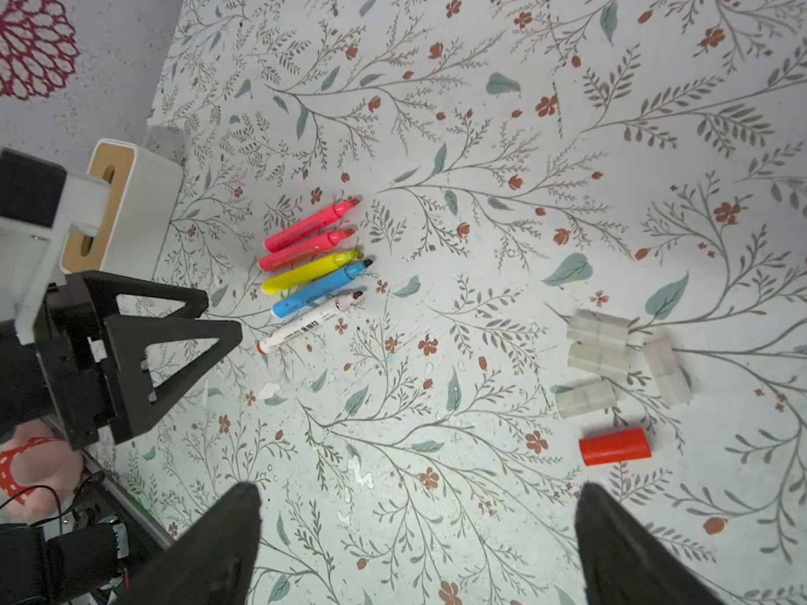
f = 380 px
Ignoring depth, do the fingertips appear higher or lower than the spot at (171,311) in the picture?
In the picture, the fingertips appear lower than the spot at (171,311).

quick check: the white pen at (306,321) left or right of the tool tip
My answer: left.

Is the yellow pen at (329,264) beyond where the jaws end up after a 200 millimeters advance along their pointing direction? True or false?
True

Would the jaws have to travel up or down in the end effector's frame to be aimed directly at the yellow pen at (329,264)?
It's down in the gripper's frame.

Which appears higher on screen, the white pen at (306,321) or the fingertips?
The white pen at (306,321) is higher in the shot.

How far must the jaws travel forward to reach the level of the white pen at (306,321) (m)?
It's 0.256 meters.

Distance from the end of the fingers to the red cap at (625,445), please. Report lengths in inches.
Approximately 7.4 inches.

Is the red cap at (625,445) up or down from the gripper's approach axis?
It's down.

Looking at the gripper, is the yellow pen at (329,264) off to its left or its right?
Pretty sure it's left.

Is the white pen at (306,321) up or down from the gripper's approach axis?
Move down.

